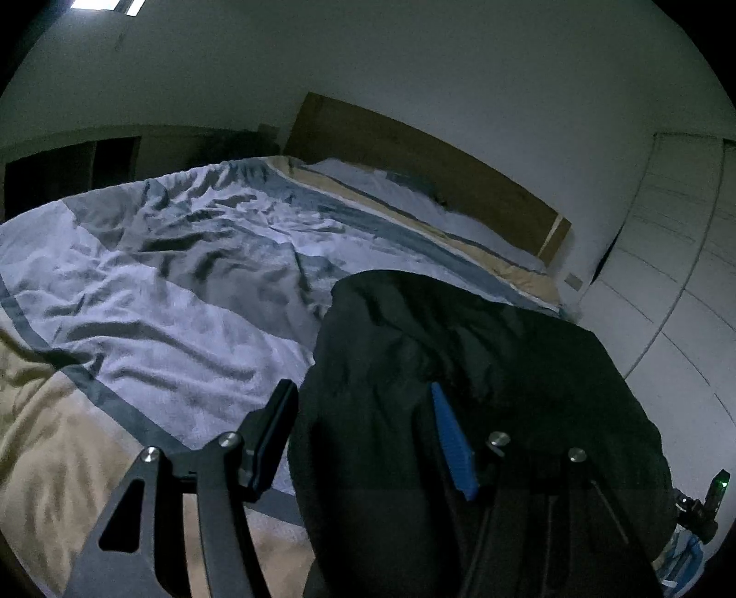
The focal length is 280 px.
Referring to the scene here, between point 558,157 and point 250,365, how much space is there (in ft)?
6.689

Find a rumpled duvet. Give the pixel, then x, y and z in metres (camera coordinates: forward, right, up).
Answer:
(175, 275), at (0.321, -0.259, 0.047)

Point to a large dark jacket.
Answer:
(460, 368)

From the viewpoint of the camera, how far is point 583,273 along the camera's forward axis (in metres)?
1.641

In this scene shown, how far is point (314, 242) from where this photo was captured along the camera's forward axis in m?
0.622

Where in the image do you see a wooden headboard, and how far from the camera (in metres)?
(414, 169), 1.506 metres

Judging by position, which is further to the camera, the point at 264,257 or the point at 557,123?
the point at 557,123

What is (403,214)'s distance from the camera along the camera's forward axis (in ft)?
4.285

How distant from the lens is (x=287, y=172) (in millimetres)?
1148

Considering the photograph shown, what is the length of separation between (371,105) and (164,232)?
1532 millimetres

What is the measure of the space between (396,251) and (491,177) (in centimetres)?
112.6

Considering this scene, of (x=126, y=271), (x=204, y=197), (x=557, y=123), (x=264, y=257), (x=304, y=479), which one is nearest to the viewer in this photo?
(x=304, y=479)

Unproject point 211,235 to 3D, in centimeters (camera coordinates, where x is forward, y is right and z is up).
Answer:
(44.6, -27.8, 13.6)

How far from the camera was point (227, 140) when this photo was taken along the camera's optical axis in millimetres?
1309

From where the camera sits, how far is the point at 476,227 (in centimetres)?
138.8

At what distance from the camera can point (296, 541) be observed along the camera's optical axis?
0.154m

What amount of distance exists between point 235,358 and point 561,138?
210.0 centimetres

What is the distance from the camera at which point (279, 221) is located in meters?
0.651

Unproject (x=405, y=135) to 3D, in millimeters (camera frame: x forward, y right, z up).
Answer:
(1425, 241, 1033)

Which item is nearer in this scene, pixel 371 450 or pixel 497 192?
pixel 371 450
